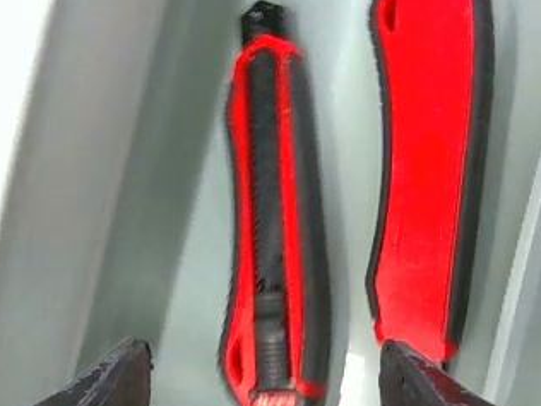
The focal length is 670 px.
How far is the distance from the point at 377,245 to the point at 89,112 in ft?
0.322

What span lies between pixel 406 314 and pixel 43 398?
0.374 feet

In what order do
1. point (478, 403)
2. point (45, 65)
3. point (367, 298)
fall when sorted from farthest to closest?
1. point (367, 298)
2. point (45, 65)
3. point (478, 403)

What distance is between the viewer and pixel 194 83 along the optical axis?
0.851 ft

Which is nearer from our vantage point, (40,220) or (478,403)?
(478,403)

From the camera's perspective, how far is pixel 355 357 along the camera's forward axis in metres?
0.230

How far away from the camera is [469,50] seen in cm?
21.6

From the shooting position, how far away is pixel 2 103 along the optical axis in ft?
0.762

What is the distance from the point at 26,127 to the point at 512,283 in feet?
0.487

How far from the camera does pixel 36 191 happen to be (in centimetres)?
18.1

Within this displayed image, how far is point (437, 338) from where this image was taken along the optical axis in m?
0.207

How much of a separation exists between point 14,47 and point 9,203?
8.2 centimetres

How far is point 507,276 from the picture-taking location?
0.212m

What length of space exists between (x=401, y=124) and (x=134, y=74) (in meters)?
0.086

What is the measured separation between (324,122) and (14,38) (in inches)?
4.37

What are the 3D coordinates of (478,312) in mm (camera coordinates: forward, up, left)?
(215, -36, -68)

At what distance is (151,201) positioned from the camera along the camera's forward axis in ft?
0.814

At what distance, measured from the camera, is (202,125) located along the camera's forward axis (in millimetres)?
262

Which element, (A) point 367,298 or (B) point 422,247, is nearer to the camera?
(B) point 422,247

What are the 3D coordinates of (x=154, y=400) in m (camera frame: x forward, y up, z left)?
(0.260, -0.078, 0.046)

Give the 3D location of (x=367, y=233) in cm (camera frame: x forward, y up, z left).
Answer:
(23.5, -1.1, -3.4)

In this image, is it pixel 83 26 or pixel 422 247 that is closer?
pixel 83 26

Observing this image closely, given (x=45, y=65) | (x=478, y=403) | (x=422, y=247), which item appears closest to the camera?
(x=478, y=403)
